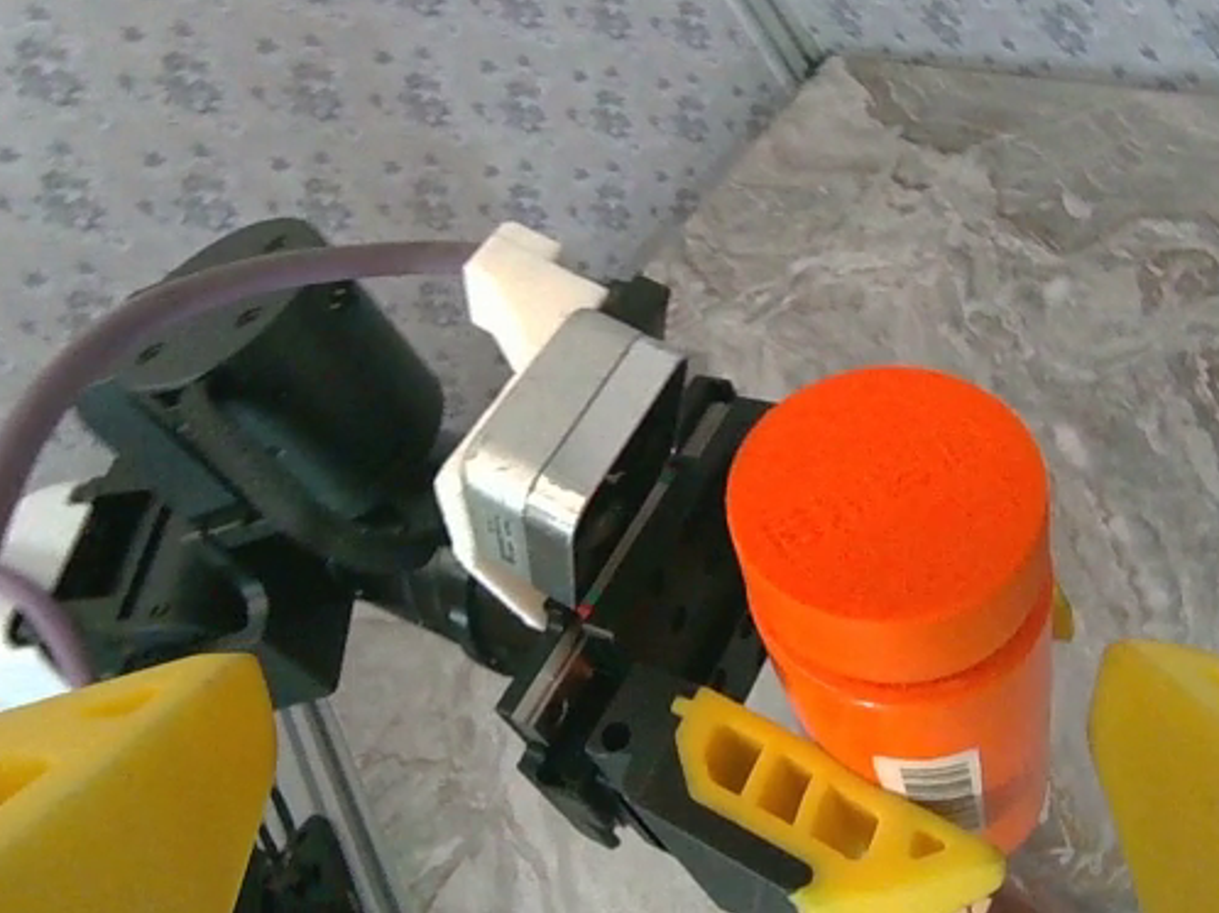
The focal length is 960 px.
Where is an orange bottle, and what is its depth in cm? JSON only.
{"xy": [889, 490], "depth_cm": 14.7}
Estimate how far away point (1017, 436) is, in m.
0.149
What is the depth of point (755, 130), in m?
0.963
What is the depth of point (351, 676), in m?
0.744
